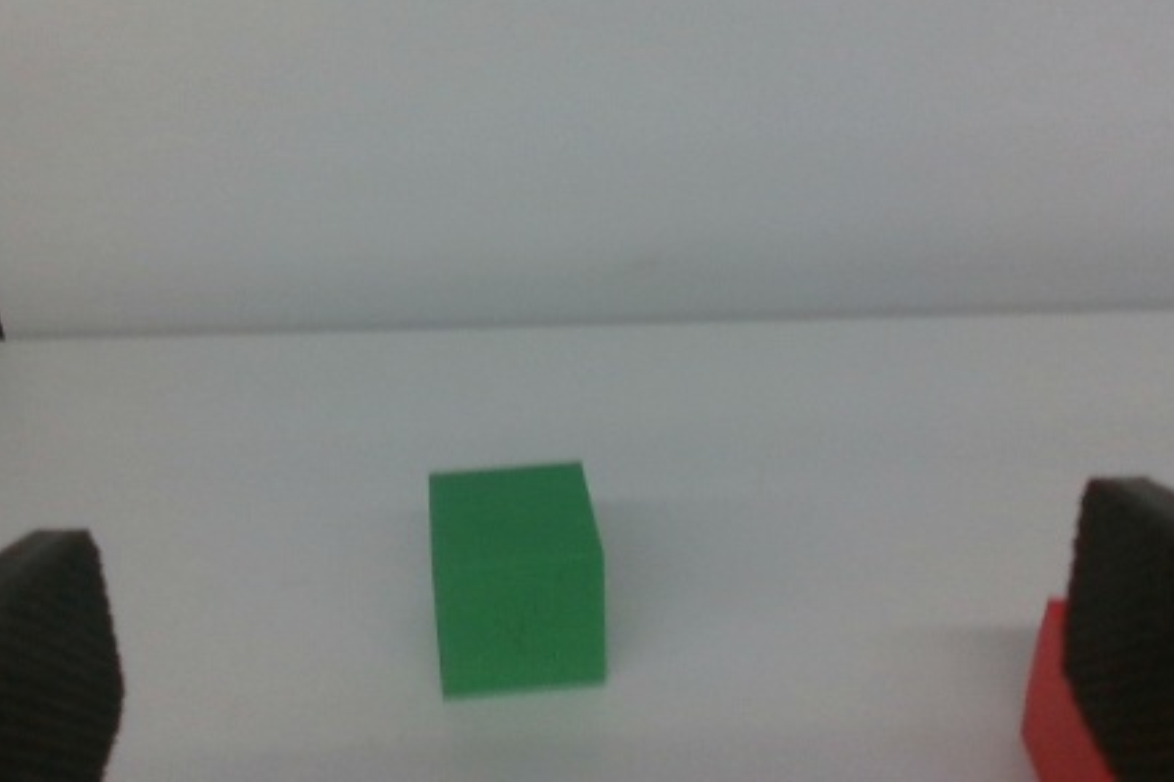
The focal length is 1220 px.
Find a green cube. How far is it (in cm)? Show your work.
Pixel: (516, 548)
Edge pixels: (510, 470), (527, 687)
Span in the image = sqrt((527 - 510)^2 + (687 - 470)^2) = 218 px
Real span ≈ 6.4 cm
Distance from the camera = focal length * real span / span in the image = 1220 * 6.4 / 218 = 35.8 cm
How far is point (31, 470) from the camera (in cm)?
47.9
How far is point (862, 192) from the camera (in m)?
0.622
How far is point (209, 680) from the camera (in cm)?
37.0
